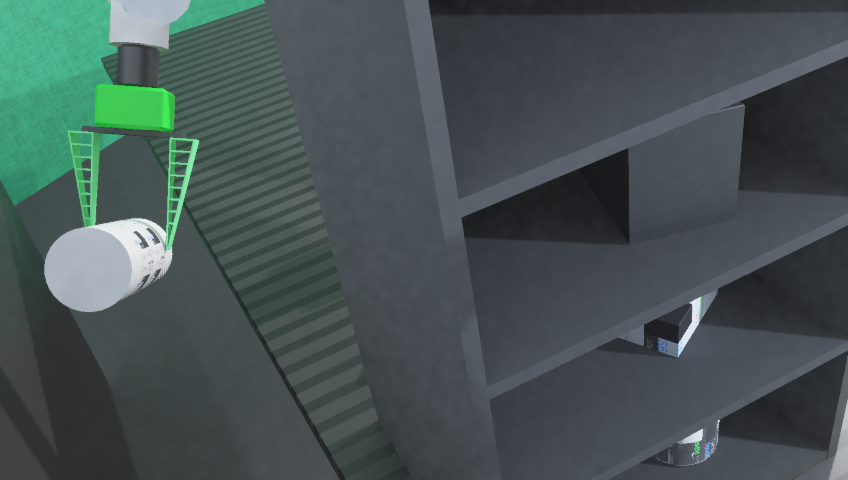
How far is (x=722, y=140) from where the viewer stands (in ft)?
1.978

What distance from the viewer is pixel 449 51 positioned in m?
0.610

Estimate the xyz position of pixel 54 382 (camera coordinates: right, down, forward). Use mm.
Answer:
(-618, 238, 1443)

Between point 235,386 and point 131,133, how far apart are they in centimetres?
146.7

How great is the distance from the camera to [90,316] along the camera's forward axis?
2601 mm

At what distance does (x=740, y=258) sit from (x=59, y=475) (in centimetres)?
93.8

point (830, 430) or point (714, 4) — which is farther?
point (830, 430)

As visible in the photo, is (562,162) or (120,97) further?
(120,97)

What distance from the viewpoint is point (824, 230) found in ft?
2.068

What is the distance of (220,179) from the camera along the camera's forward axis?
1409mm

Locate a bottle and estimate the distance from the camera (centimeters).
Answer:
[106,263], 77.3 centimeters

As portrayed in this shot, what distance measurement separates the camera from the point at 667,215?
632 millimetres

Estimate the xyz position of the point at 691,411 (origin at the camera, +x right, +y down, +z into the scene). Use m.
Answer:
(0.215, 0.138, 0.694)

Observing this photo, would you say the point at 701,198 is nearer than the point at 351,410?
Yes

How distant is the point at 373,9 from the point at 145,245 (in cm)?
49.6

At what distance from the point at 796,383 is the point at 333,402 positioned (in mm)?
485

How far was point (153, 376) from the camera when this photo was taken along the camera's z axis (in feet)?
7.702

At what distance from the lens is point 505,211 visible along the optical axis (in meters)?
0.698
